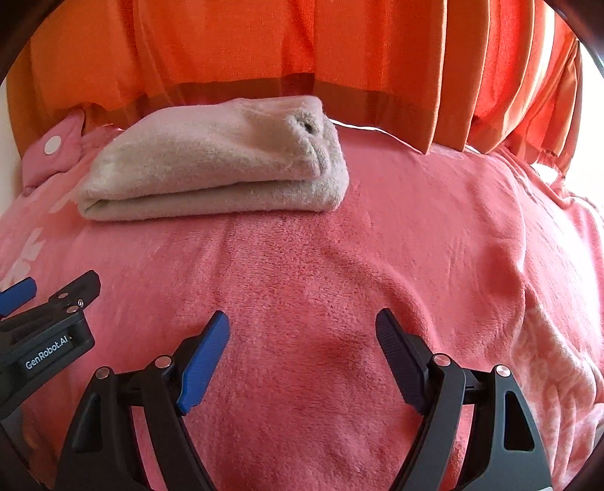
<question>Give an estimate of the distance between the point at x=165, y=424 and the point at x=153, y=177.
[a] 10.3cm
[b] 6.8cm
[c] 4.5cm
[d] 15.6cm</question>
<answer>[d] 15.6cm</answer>
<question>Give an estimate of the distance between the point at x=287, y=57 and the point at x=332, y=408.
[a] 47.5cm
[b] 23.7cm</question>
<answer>[a] 47.5cm</answer>
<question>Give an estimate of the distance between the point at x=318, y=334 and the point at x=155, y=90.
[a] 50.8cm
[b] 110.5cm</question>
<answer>[a] 50.8cm</answer>
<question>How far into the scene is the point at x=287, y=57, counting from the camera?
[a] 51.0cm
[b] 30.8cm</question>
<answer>[b] 30.8cm</answer>
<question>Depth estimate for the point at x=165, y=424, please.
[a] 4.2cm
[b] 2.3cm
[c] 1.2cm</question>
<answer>[a] 4.2cm</answer>
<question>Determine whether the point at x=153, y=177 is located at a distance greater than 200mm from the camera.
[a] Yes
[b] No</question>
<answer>[b] No</answer>
